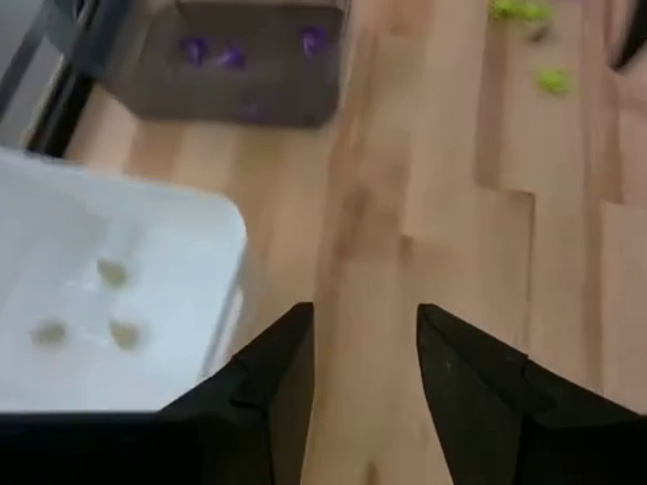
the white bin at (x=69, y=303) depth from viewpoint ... 30.1cm.
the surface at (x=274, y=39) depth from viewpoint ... 36.4cm.
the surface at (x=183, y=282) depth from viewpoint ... 29.9cm.
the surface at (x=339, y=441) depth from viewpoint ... 26.0cm.
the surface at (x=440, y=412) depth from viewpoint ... 8.8cm.
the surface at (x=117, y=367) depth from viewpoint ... 28.4cm.
